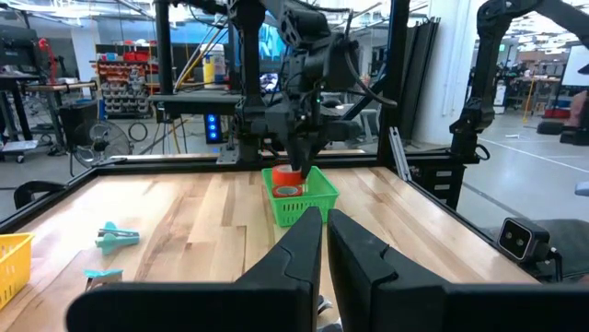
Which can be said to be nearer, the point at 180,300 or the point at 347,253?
the point at 180,300

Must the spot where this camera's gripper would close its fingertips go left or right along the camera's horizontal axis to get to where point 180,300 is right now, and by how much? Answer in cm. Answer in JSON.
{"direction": "left", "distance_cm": 2.4}

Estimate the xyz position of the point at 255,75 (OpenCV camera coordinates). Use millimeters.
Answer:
(-93, -210, 665)

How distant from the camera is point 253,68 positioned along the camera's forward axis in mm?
661

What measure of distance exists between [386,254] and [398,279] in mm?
12

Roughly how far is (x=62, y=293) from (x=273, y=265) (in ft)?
1.301

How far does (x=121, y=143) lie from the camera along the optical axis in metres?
3.155

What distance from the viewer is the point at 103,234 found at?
435mm

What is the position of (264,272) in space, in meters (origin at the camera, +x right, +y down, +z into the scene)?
(-0.007, 0.022, 0.062)

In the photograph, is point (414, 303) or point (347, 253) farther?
point (347, 253)

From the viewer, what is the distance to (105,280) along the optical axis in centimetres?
36.0

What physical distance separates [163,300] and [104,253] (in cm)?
45.7

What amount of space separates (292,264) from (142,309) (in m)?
0.035

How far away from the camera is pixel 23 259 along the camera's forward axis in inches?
13.64

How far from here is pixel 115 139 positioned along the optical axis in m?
3.137

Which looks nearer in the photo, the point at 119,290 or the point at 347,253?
the point at 119,290

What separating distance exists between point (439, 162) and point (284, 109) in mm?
642

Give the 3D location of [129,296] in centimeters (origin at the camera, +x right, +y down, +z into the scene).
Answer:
(-2.0, 1.5, 3.5)

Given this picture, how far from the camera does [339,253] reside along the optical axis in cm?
8.5

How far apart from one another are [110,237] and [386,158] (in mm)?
686

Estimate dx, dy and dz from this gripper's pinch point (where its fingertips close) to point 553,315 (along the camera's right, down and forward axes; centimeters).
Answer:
(2.1, -0.1, -7.4)

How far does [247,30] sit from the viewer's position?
2.093 feet

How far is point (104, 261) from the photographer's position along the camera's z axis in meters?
0.390

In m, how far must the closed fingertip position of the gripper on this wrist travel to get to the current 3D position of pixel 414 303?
0.066
